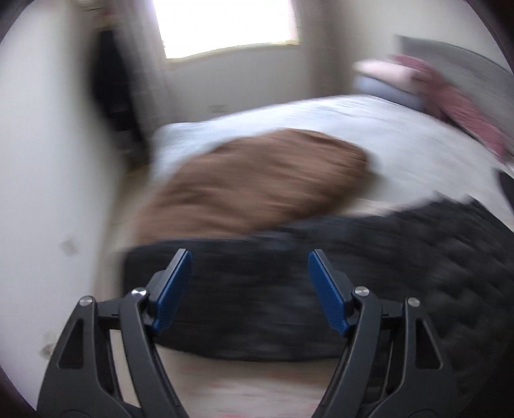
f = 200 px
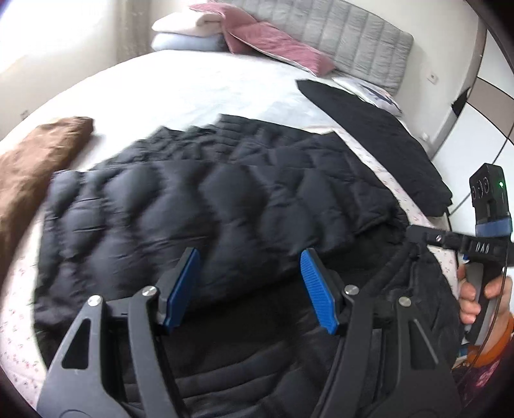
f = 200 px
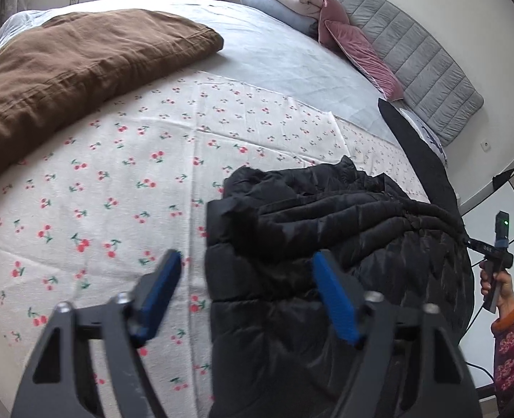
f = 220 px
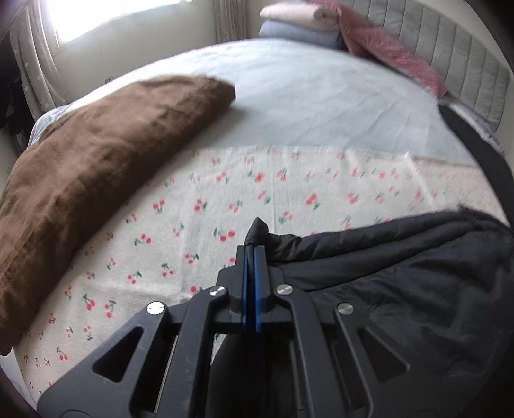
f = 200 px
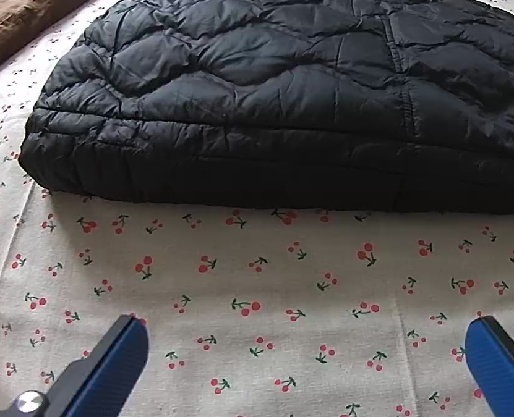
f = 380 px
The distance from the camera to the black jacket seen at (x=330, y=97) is 245 millimetres.
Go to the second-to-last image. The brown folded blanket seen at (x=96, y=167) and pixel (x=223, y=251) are 173 millimetres apart.
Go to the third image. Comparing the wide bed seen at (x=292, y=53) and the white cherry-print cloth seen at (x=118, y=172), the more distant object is the wide bed.
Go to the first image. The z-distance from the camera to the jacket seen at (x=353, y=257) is 252 millimetres.
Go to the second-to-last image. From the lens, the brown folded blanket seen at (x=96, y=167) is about 171 millimetres away.
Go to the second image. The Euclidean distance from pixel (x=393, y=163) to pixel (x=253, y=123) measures 367 millimetres.
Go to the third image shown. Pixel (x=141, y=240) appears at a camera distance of 163 millimetres.
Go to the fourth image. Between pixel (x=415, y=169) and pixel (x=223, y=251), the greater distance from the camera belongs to pixel (x=415, y=169).
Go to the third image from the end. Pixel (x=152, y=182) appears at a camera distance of 197 millimetres.
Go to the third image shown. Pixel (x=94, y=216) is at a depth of 152 millimetres.
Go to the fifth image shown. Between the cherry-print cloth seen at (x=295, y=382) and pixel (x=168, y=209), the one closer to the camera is the cherry-print cloth seen at (x=295, y=382).
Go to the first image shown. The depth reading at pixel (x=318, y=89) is 1976 millimetres.
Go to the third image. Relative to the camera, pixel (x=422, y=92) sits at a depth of 1121 millimetres.
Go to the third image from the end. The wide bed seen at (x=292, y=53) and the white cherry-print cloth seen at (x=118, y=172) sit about 737 millimetres from each other.
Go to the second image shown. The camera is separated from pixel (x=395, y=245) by 235 millimetres.
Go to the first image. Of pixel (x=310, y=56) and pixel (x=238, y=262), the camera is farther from pixel (x=310, y=56).
